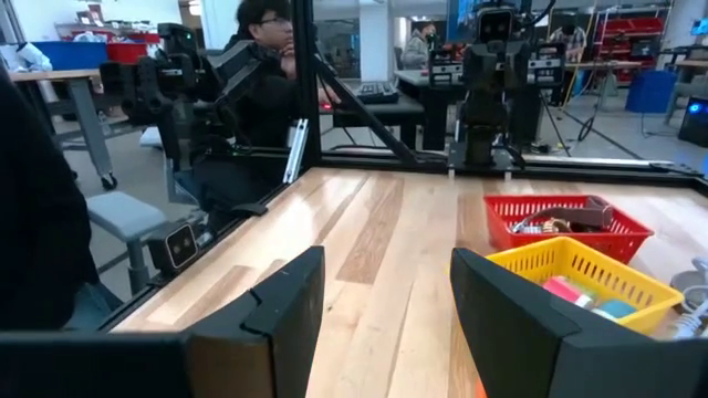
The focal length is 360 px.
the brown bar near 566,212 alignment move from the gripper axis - right by 10.0 inches, down by 4.5 inches
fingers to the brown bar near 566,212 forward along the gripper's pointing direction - 12.5 inches
